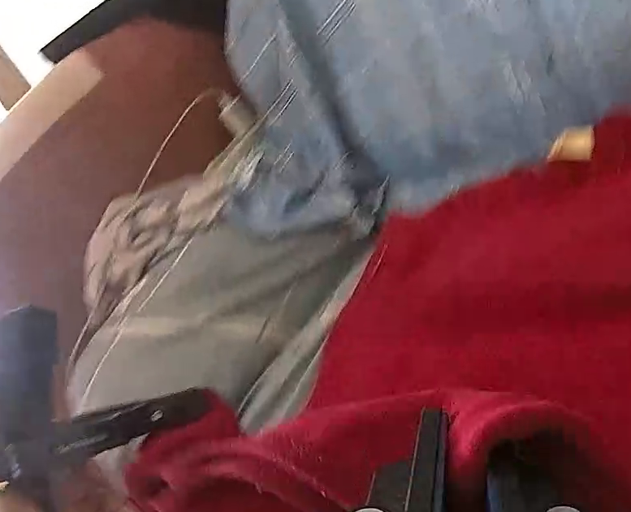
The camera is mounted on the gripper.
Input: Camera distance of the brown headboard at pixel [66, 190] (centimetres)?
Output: 77.1cm.
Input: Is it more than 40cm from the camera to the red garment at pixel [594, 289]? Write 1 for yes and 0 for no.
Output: 0
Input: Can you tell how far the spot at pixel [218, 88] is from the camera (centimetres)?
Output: 82.8cm.
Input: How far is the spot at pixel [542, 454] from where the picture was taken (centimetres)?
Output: 9.6cm.
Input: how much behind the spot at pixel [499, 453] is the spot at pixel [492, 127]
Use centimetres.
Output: 34.9cm.
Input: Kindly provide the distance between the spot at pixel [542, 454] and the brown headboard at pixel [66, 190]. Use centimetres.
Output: 84.2cm.
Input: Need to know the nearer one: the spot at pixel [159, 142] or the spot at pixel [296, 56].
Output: The spot at pixel [296, 56].
